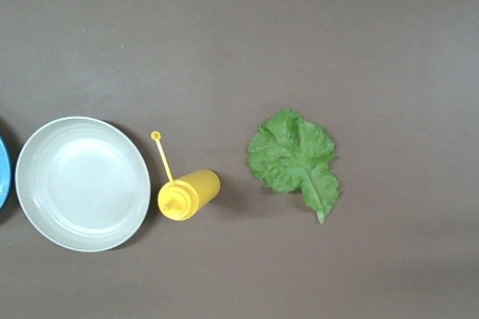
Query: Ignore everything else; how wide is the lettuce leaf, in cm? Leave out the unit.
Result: 14
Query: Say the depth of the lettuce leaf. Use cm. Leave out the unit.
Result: 57
